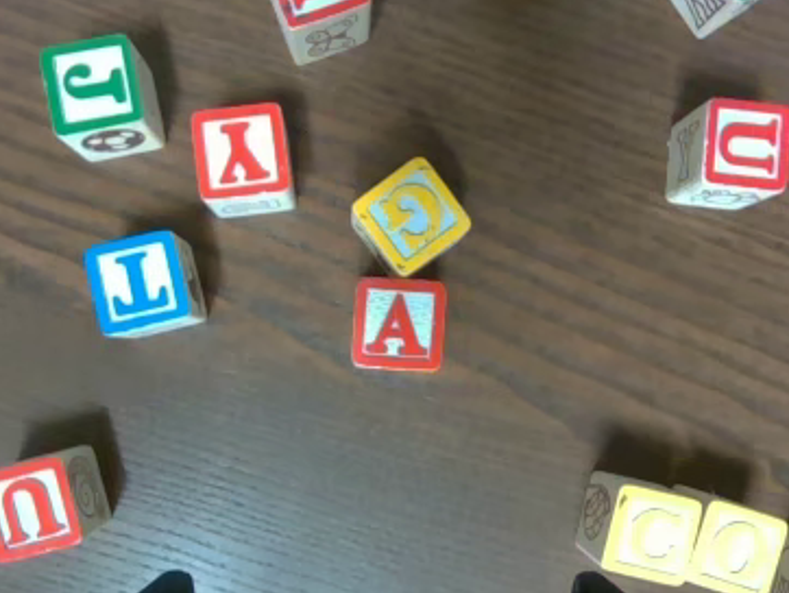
Is the yellow-topped cube at pixel (410, 221)'s pixel column index in the image lower than the red-lettered cube at pixel (236, 134)'s? Format: JSON
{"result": "no"}

From the camera's viewpoint, would 'go right of the yellow-topped cube at pixel (410, 221)' be a good hint for finding the red-lettered cube at pixel (236, 134)? Format: JSON
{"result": "no"}

